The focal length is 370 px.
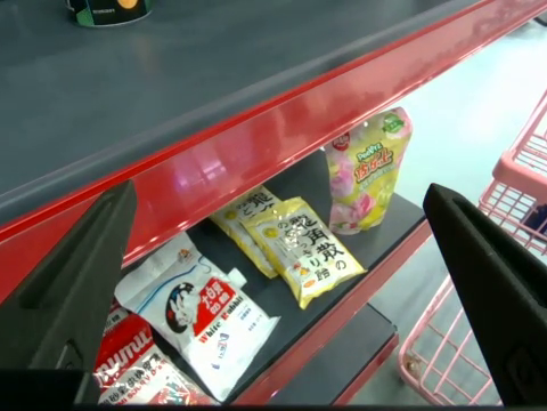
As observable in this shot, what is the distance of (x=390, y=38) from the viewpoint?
11.07 inches

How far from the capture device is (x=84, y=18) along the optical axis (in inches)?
11.16

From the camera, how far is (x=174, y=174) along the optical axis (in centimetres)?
18.9

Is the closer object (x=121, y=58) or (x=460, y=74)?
(x=121, y=58)

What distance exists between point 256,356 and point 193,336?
9.5cm

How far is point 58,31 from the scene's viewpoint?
0.947ft

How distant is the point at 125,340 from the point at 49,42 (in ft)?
1.202

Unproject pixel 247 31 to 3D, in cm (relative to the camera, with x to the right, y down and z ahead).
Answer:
(-2.0, -13.4, 28.7)

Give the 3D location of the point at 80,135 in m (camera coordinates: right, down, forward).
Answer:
(-0.100, -0.036, 0.187)

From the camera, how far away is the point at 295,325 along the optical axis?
554mm

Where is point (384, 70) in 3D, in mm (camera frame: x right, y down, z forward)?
(82, -99, 279)

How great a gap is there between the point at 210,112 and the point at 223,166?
3.0cm

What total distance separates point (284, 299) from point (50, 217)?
463mm

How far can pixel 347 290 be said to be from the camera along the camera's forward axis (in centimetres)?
60.0

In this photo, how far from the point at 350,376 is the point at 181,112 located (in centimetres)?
84.5

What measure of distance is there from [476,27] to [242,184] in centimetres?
29.3

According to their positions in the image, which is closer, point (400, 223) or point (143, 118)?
point (143, 118)

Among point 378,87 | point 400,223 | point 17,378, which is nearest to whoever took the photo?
point 17,378

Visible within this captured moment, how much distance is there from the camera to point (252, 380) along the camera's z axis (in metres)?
0.500

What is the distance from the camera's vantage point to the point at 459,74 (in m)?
2.209

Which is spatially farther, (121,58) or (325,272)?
(325,272)

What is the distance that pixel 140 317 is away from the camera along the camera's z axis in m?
0.503

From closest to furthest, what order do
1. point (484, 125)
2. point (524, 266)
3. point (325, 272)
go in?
point (524, 266)
point (325, 272)
point (484, 125)
